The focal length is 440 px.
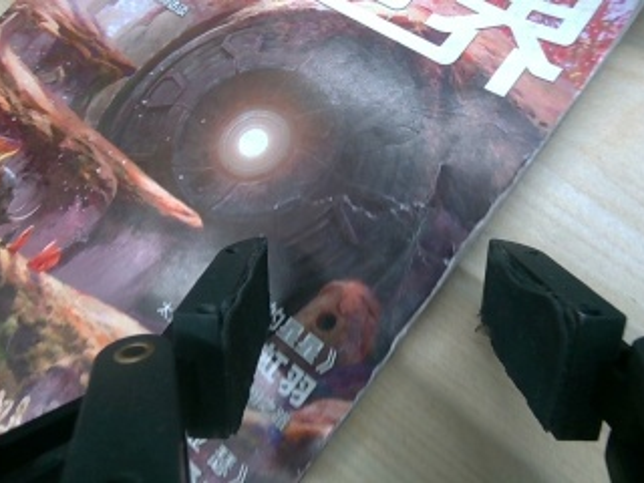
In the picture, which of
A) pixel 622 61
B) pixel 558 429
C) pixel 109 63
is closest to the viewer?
pixel 558 429

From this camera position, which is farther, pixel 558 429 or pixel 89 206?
pixel 89 206

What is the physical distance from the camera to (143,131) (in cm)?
13.3

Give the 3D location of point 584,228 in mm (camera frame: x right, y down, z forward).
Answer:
(68, -3, 110)

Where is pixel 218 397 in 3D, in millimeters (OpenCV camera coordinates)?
(-16, 25, 70)

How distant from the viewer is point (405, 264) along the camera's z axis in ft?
0.317

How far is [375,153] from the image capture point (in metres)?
0.107

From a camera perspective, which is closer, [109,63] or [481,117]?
[481,117]

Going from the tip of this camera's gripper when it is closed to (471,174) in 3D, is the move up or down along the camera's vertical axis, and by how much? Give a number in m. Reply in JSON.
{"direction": "up", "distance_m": 0.022}

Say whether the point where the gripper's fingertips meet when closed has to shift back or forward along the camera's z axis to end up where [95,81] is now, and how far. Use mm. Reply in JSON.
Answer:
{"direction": "forward", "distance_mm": 33}

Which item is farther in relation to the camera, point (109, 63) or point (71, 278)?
point (109, 63)

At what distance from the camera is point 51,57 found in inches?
6.11

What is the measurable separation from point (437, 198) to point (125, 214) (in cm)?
8.5

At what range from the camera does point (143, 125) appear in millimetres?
134

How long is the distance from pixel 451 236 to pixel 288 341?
4.3cm

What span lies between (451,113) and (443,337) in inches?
2.19

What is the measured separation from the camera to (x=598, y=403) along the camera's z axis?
0.216 ft

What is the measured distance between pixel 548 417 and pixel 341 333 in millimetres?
43

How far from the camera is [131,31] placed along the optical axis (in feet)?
0.488

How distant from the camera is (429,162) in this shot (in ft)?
0.334

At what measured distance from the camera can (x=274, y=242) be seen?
0.107 metres

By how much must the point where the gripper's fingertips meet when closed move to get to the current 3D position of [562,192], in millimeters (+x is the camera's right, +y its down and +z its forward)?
(51, -20, 1)

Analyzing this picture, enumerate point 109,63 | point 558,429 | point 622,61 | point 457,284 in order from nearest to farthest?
1. point 558,429
2. point 457,284
3. point 622,61
4. point 109,63

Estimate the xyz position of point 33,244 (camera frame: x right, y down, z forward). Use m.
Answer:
(-0.084, 0.001, 0.131)

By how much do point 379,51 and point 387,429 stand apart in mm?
99

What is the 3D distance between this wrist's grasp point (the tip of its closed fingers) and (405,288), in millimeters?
18

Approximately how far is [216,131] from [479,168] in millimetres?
72
